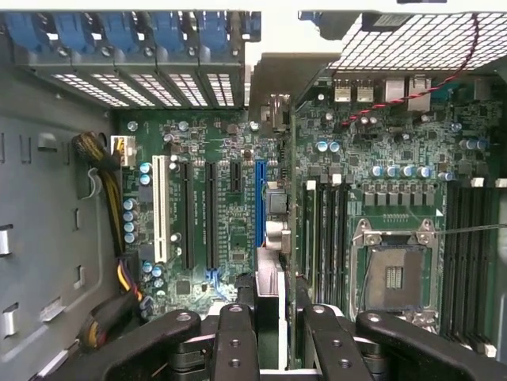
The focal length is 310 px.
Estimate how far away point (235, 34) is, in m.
0.144
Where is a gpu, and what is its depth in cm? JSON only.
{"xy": [269, 297], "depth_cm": 11.8}
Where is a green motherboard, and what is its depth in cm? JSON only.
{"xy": [229, 158], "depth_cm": 25.9}
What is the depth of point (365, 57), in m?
0.195
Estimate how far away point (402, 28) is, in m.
0.153
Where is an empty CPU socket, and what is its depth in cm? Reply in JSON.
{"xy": [393, 275], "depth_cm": 26.9}
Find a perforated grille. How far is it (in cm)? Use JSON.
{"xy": [412, 40], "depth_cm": 16.9}
